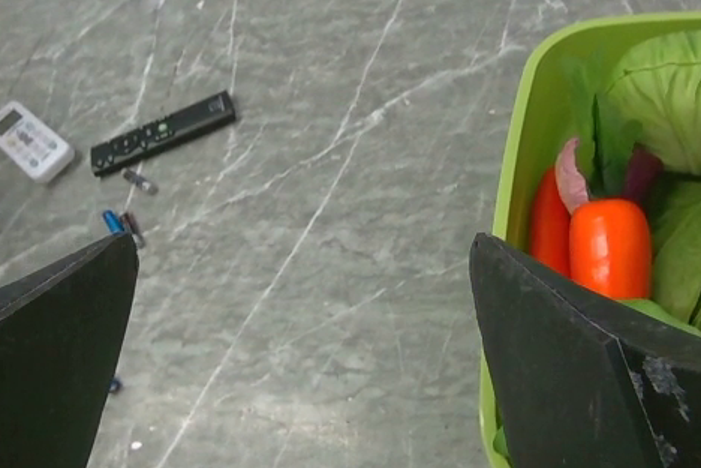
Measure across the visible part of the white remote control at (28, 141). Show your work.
Actual size ≈ 4.8 cm
Endpoints: (11, 159), (45, 125)
Apparent size = √((45 - 11)² + (159 - 125)²) = 48 px
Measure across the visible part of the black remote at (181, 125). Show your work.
Actual size ≈ 15.4 cm
Endpoints: (91, 165), (233, 104)
Apparent size = √((233 - 91)² + (165 - 104)²) = 155 px
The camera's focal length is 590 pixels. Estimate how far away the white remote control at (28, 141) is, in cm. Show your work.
Depth = focal length × actual size / apparent size = 590 × 4.8 / 48 = 59.0 cm
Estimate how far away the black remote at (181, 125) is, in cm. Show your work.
Depth = focal length × actual size / apparent size = 590 × 15.4 / 155 = 58.6 cm
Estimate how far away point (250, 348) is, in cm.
44.8
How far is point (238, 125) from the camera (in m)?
0.580
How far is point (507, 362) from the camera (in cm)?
11.9
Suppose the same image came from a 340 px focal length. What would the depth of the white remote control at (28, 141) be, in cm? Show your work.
Depth = focal length × actual size / apparent size = 340 × 4.8 / 48 = 34.0 cm
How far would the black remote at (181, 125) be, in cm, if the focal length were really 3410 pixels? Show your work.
Depth = focal length × actual size / apparent size = 3410 × 15.4 / 155 = 338.8 cm
